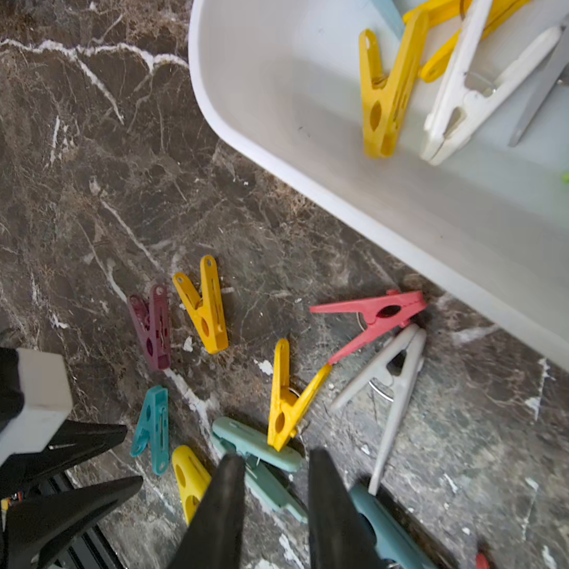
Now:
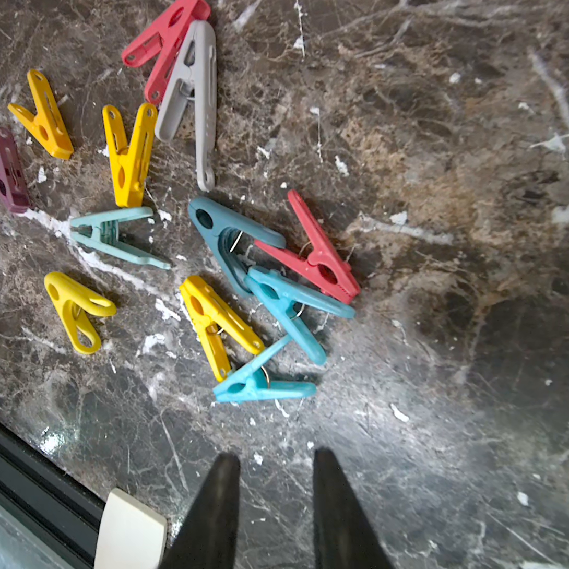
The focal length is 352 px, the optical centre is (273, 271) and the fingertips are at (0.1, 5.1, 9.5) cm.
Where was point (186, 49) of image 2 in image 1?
[393, 353]
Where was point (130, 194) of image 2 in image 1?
[285, 440]
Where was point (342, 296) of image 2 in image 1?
out of view
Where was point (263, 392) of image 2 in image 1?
out of view
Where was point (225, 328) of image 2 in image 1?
out of view
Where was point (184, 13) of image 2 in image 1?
[399, 313]
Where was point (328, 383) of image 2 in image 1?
out of view
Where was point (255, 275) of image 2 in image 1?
out of view
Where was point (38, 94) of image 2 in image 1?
[207, 284]
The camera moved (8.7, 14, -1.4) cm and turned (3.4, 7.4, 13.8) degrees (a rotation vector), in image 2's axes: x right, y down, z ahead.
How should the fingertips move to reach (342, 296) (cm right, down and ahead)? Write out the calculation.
Same point in image 1: out of view, so can't triangulate
Depth ≈ 16.0 cm
Right of the camera = (x − centre x) × depth / focal length = (342 − 273) × 16.0 / 352 = 3.1 cm
Down from the camera = (y − centre y) × depth / focal length = (296 − 271) × 16.0 / 352 = 1.1 cm
Offset = (right, down, depth) − fingertips = (3.1, 1.1, 16.0) − (0.1, 5.1, 9.5) = (3.0, -4.0, 6.5) cm
Between the fingers? no
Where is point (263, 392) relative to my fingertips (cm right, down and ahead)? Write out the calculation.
Same point in image 1: out of view, so can't triangulate
Depth ≈ 18.0 cm
Right of the camera ≈ -0.5 cm
Down from the camera ≈ 5.8 cm
Offset = (right, down, depth) − fingertips = (-0.5, 5.8, 18.0) − (0.1, 5.1, 9.5) = (-0.6, 0.7, 8.5) cm
Between the fingers? no
